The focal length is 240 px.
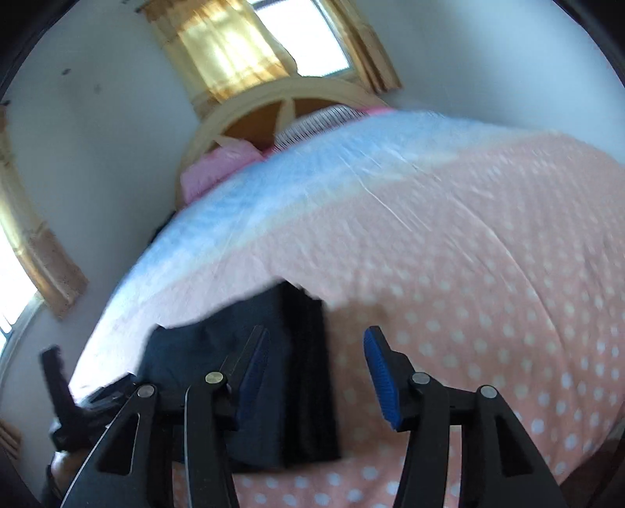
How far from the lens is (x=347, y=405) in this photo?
0.16 m

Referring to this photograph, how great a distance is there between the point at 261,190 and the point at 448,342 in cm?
72.7

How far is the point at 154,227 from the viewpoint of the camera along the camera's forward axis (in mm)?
1953

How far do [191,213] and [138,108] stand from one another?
4.703ft

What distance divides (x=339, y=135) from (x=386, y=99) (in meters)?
1.01

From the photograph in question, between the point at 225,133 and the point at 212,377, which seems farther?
the point at 225,133

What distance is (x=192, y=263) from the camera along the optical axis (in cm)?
53.6

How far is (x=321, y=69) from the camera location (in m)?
1.45

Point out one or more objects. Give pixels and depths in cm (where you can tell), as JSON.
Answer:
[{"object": "pants", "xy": [188, 352]}, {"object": "sheet", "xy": [469, 293], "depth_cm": 17.1}]

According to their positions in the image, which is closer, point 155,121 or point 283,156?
point 283,156

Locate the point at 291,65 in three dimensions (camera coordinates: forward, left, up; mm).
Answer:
(1351, 172, 1564)

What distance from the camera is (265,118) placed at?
1.53 m

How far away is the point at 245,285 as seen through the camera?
13.83 inches

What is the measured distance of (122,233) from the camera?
1624mm

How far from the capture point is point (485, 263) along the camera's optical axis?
0.591ft

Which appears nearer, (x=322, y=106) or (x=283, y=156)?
(x=283, y=156)

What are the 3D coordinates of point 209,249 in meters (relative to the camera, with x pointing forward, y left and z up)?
(0.549, 0.256, 0.048)

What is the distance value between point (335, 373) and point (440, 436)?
0.469 ft
